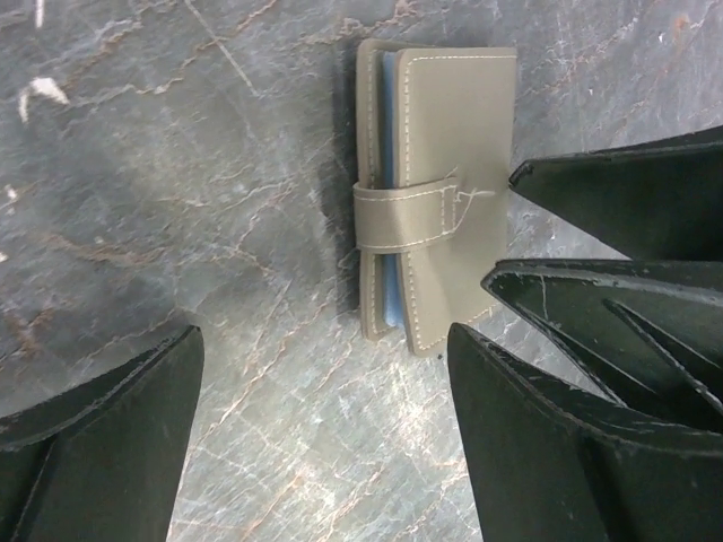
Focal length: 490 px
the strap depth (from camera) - 161mm
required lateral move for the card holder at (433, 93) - right
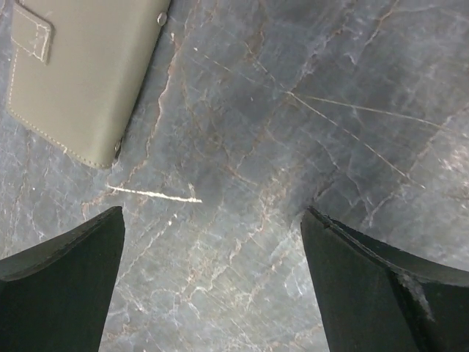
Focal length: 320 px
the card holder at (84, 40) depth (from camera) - 154mm
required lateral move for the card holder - left
